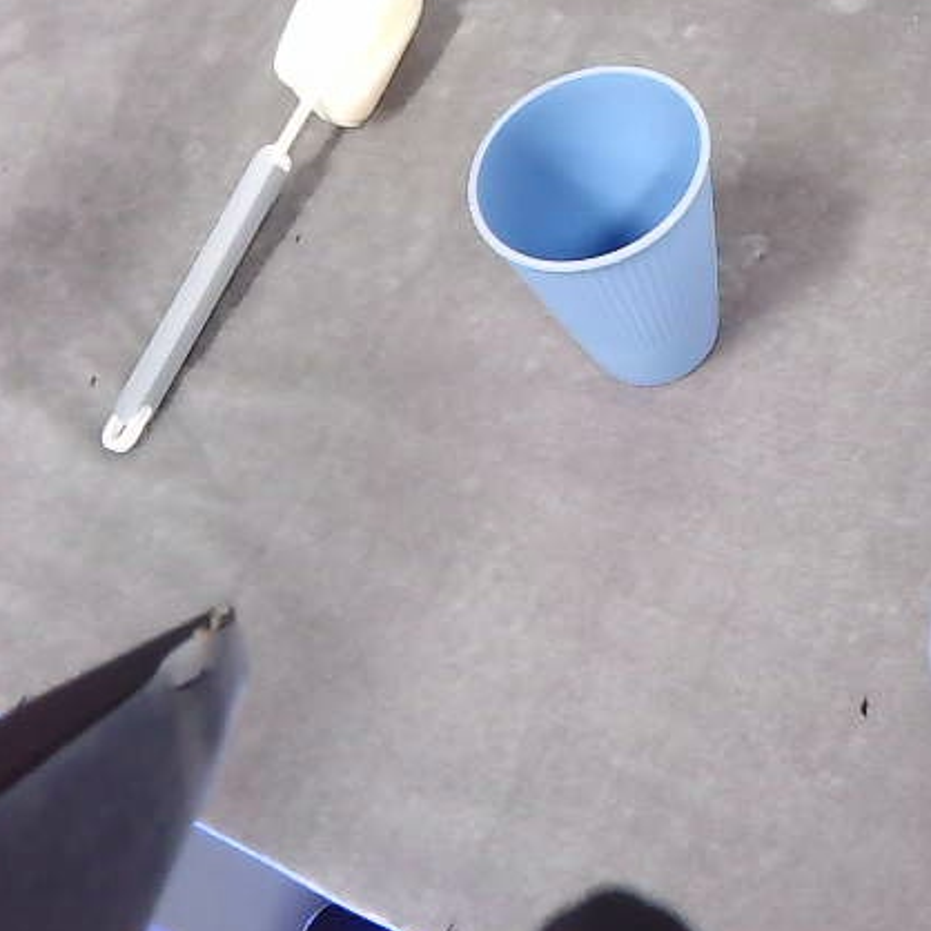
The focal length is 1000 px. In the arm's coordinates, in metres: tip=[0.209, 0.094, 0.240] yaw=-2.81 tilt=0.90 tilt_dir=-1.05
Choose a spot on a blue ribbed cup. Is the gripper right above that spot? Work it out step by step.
Blue ribbed cup: at (589, 185)
Going straight down, the gripper lands at: (749, 851)
Gap right in the picture ≈ -0.038 m
Gap up in the picture ≈ 0.222 m
Picture right, in the arm's axes = (cos(yaw), sin(yaw)) = (cos(-2.81), sin(-2.81)) = (-0.946, -0.326)
Picture up, in the arm's axes = (-sin(yaw), cos(yaw)) = (0.326, -0.946)
Move = gap right × picture right + gap up × picture up = -0.038 × (-0.946, -0.326) + 0.222 × (0.326, -0.946) = (0.108, -0.198) m
Target = tip + move = (0.209, 0.094) + (0.108, -0.198) = (0.317, -0.104) m
Distance to move = √(0.108² + (-0.198)²) = 0.226 m
Lined up (within 0.02 m)? 0.226 ≥ 0.02, so no
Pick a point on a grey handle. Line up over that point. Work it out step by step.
Grey handle: at (261, 181)
Going straight down, the gripper lands at: (749, 851)
Gap right in the picture ≈ -0.214 m
Gap up in the picture ≈ 0.305 m
Picture right, in the arm's axes = (cos(yaw), sin(yaw)) = (cos(-2.81), sin(-2.81)) = (-0.946, -0.326)
Picture up, in the arm's axes = (-sin(yaw), cos(yaw)) = (0.326, -0.946)
Move = gap right × picture right + gap up × picture up = -0.214 × (-0.946, -0.326) + 0.305 × (0.326, -0.946) = (0.302, -0.219) m
Target = tip + move = (0.209, 0.094) + (0.302, -0.219) = (0.511, -0.125) m
Distance to move = √(0.302² + (-0.219)²) = 0.373 m
Already lined up (within 0.02 m)? 0.373 ≥ 0.02, so no
